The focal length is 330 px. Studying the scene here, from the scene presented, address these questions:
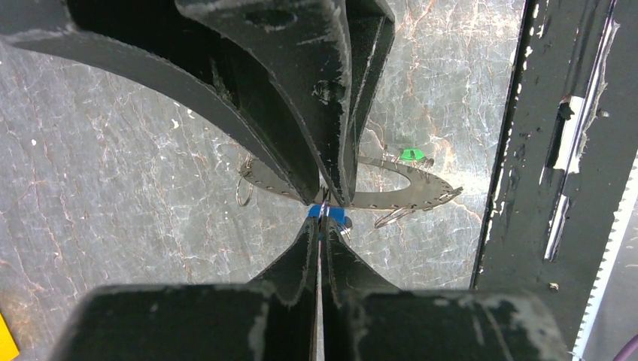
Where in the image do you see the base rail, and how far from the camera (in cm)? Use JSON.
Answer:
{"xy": [527, 188], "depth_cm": 32.9}

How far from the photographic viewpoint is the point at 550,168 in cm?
32.0

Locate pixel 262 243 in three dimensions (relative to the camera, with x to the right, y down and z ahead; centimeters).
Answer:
(-7.5, 7.5, 39.6)

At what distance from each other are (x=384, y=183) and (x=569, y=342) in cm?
27.6

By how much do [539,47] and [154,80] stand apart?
1.102 ft

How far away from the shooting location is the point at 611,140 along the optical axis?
30.2 cm

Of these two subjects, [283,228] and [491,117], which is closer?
[491,117]

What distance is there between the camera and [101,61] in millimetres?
69

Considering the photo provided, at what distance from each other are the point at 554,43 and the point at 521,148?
0.097 meters

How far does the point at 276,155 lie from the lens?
0.116 meters

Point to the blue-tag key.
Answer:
(337,219)

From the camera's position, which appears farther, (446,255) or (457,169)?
(446,255)

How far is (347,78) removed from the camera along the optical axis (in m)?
0.075

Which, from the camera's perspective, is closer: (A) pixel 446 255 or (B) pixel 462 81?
(B) pixel 462 81

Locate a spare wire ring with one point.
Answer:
[244, 192]

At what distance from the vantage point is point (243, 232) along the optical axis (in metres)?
0.396

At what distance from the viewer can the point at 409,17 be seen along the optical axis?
12.04 inches

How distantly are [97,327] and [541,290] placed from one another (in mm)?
424

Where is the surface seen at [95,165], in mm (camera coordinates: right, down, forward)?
(-286, -21, 405)

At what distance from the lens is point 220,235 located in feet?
1.319
